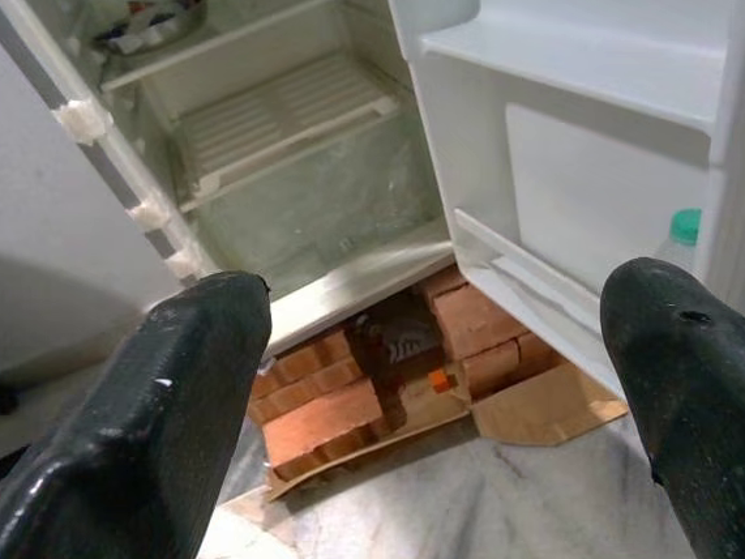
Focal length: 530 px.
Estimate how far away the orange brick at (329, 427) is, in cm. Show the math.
True size ≈ 20.7 cm
Opposite edges: (268, 454), (379, 405)
Size in the image = √((379 − 268)² + (454 − 405)²) = 121 px
Distance = focal length × true size ÷ size in the image = 530 × 20.7 ÷ 121 = 90.7 cm
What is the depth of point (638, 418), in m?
0.087
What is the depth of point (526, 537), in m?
0.775
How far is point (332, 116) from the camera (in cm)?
78.2
